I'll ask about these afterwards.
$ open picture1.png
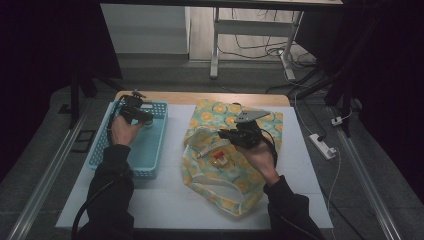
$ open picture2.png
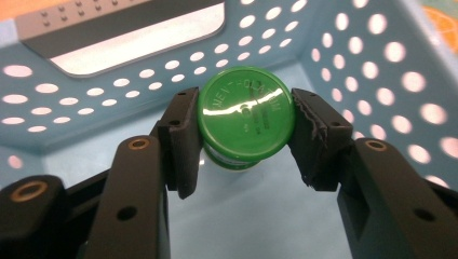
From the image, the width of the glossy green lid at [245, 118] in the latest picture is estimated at 3.8 centimeters.
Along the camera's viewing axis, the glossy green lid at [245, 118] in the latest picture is 9.0 centimeters out.
